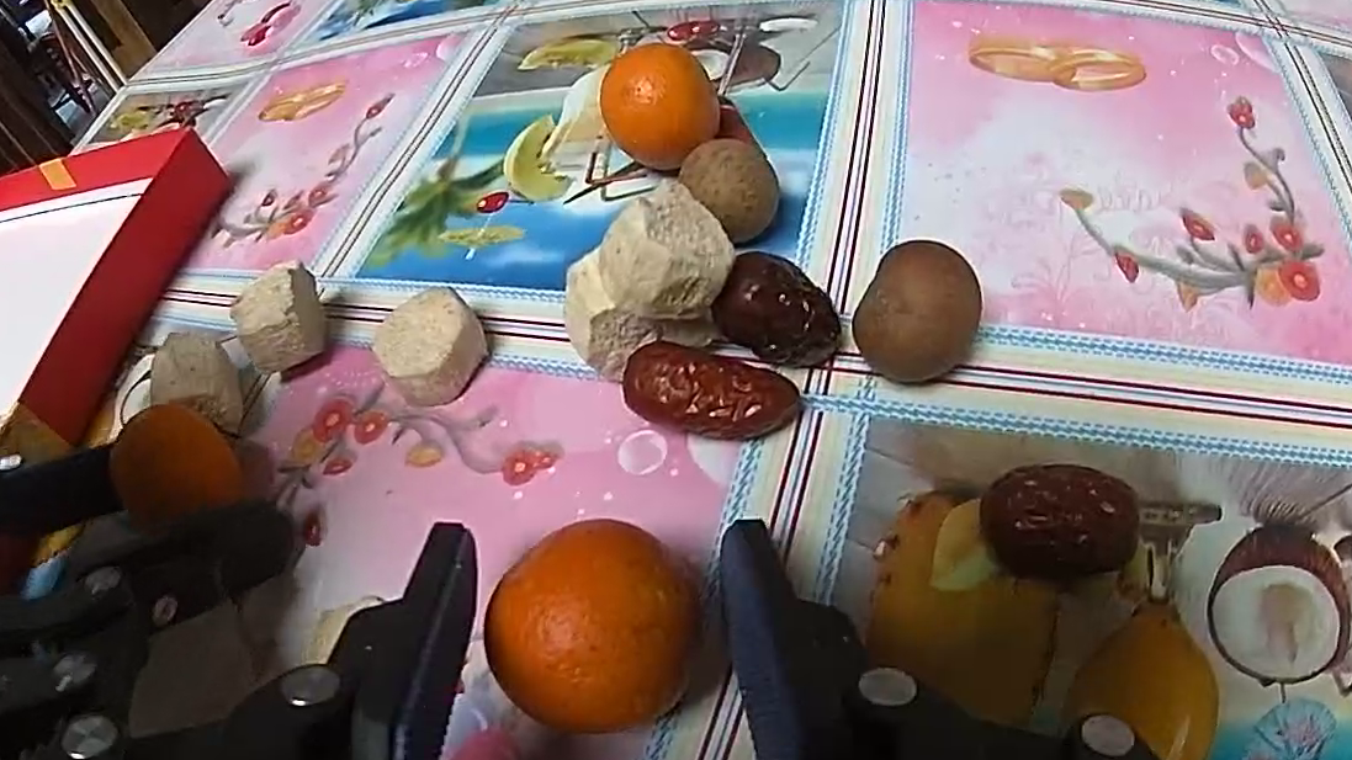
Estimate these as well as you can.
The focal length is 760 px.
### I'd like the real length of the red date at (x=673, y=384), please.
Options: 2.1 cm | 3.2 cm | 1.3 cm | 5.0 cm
3.2 cm

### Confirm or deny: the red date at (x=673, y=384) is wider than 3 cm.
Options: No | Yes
No

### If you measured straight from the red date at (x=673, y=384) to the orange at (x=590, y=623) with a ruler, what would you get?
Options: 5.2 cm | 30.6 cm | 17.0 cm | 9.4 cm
5.2 cm

